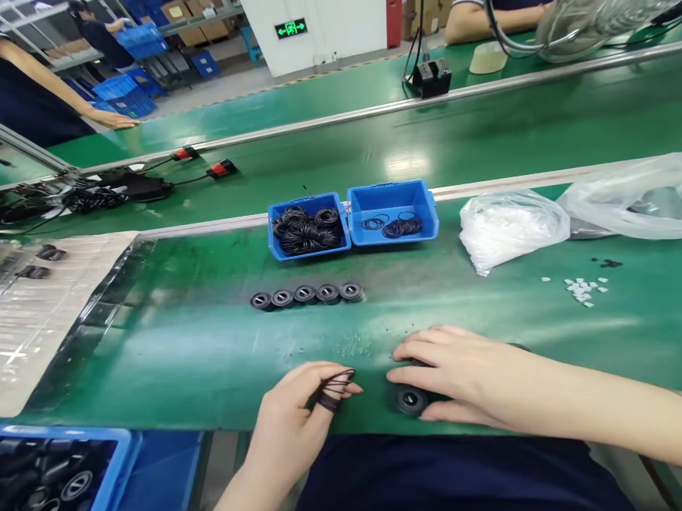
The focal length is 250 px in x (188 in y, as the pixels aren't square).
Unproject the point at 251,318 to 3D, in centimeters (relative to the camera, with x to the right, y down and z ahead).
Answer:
(-13.6, 12.6, 36.7)

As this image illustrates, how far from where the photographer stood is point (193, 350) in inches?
13.77

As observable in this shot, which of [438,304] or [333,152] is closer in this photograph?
[438,304]

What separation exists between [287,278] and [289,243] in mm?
77

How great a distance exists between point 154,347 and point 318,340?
25.9cm

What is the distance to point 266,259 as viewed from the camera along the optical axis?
0.423 m

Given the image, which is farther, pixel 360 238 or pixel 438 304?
pixel 360 238

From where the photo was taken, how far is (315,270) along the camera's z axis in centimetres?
39.4

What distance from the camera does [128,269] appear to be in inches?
18.71

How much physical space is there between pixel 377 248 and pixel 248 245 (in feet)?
0.780

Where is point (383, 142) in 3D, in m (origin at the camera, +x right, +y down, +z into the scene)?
(0.107, -0.388, 0.631)

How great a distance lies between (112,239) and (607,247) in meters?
0.804

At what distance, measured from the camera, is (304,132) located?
25.78 inches

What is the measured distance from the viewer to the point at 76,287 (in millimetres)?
409

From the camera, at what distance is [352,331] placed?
327 millimetres

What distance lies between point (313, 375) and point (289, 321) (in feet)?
0.405

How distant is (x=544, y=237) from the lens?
286 mm

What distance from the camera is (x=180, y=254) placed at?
47.5 cm

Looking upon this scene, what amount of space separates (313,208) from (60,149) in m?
1.683

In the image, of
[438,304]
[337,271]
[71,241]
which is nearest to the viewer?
[438,304]

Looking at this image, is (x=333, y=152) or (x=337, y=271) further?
(x=333, y=152)

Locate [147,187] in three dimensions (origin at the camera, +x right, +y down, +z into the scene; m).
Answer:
(-0.468, -0.217, 0.566)

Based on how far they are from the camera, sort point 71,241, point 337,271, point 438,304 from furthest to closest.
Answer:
point 71,241 → point 337,271 → point 438,304
